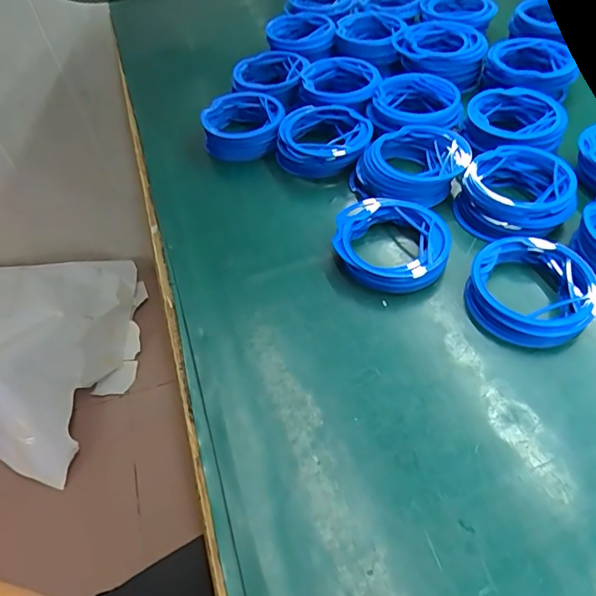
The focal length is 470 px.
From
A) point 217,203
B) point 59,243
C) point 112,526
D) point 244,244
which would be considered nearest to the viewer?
point 244,244

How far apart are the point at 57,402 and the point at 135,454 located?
0.216 metres

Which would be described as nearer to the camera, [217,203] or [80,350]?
[217,203]

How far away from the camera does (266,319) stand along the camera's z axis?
397 mm

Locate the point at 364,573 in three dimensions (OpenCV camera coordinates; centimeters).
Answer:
(4.0, 16.5, 28.3)

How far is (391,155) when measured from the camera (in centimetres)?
51.9

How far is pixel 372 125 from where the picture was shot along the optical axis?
53.8 cm

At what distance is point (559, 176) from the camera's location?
1.473 ft

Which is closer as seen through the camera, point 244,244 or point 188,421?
point 188,421

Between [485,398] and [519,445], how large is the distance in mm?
39

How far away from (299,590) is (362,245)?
293 mm

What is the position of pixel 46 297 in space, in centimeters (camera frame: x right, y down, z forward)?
(-61.9, -0.1, 116.8)

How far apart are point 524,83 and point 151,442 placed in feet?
3.266

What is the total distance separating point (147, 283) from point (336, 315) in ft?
3.801

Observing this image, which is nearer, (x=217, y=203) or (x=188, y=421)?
(x=188, y=421)

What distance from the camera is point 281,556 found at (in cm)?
29.0

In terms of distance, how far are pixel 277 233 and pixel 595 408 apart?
0.988ft

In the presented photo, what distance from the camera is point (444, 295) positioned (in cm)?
40.8

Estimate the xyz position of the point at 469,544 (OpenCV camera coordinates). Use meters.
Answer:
(0.104, 0.150, 0.288)

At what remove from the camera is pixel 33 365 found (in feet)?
3.539

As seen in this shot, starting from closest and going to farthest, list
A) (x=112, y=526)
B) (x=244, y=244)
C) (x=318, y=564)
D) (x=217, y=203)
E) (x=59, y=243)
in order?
1. (x=318, y=564)
2. (x=244, y=244)
3. (x=217, y=203)
4. (x=112, y=526)
5. (x=59, y=243)

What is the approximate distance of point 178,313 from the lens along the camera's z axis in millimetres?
416

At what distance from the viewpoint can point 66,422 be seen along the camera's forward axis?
3.599 feet
